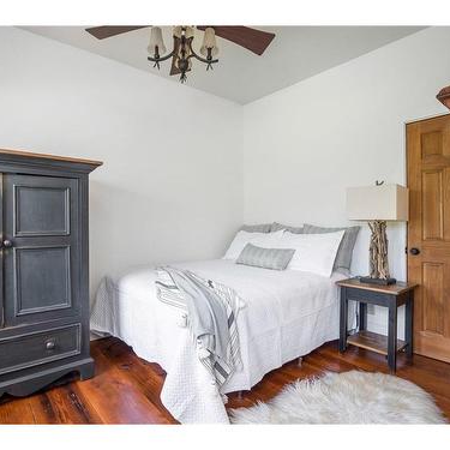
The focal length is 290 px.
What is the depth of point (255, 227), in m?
3.542
